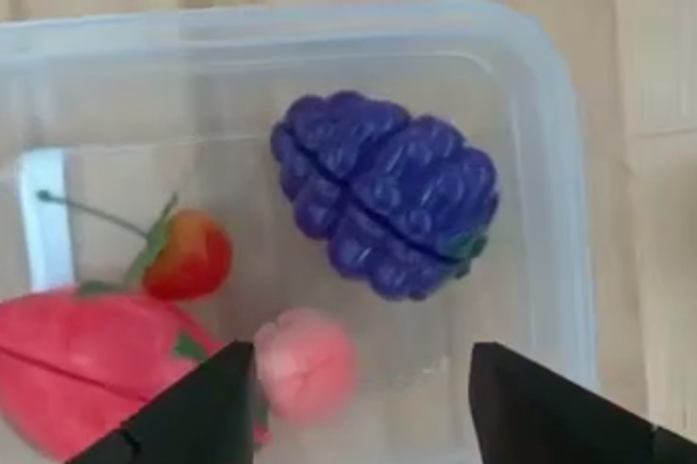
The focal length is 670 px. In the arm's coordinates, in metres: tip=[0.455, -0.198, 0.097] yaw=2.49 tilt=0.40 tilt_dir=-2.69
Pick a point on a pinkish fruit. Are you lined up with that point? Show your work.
Pinkish fruit: at (308, 363)
Spot straight below the gripper: (302, 337)
Gap right in the image ≈ 0.001 m
Gap up in the image ≈ -0.007 m
Image right, in the arm's axes = (cos(yaw), sin(yaw)) = (cos(2.49), sin(2.49)) = (-0.795, 0.606)
Image up, in the arm's axes = (-sin(yaw), cos(yaw)) = (-0.606, -0.795)
Move = gap right * image right + gap up * image up = 0.001 * (-0.795, 0.606) + (-0.007) * (-0.606, -0.795) = (0.003, 0.006) m
Goal = tip + move = (0.455, -0.198) + (0.003, 0.006) = (0.458, -0.192) m
Distance to move = sqrt(0.003^2 + 0.006^2) = 0.007 m
Lined up (within 0.02 m)? 0.007 < 0.02, so yes
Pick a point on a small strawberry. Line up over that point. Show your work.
Small strawberry: at (184, 256)
Spot straight below the gripper: (302, 337)
Gap right in the image ≈ -0.030 m
Gap up in the image ≈ 0.021 m
Image right, in the arm's axes = (cos(yaw), sin(yaw)) = (cos(2.49), sin(2.49)) = (-0.795, 0.606)
Image up, in the arm's axes = (-sin(yaw), cos(yaw)) = (-0.606, -0.795)
Move = gap right * image right + gap up * image up = -0.030 * (-0.795, 0.606) + 0.021 * (-0.606, -0.795) = (0.011, -0.035) m
Goal = tip + move = (0.455, -0.198) + (0.011, -0.035) = (0.466, -0.233) m
Distance to move = sqrt(0.011^2 + (-0.035)^2) = 0.037 m
Lined up before the move (within 0.02 m)? 0.037 >= 0.02, so no
